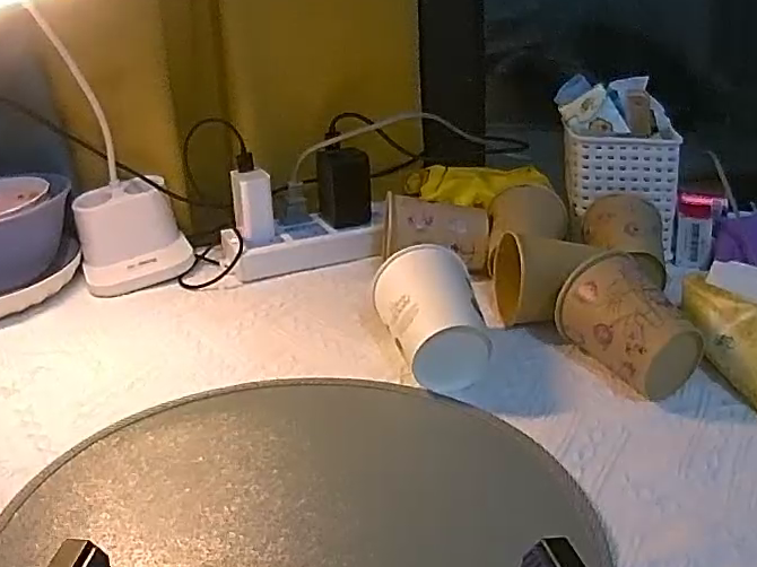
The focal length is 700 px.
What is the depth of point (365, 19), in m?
0.552
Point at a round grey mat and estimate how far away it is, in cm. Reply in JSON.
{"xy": [292, 528], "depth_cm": 32.5}
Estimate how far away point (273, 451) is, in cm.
38.0
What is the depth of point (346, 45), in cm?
56.5
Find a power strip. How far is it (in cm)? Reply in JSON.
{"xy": [292, 251], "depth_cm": 58.7}
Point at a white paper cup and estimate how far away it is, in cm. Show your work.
Location: (429, 315)
Endpoints: (394, 340), (476, 299)
Size in the image = √((476 - 394)² + (340 - 299)²) = 92 px
Real size ≈ 5.6 cm
Distance from the camera = focal length · real size / size in the image = 700 · 5.6 / 92 = 42.6 cm
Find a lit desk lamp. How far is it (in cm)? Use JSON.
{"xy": [122, 256], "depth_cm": 60.5}
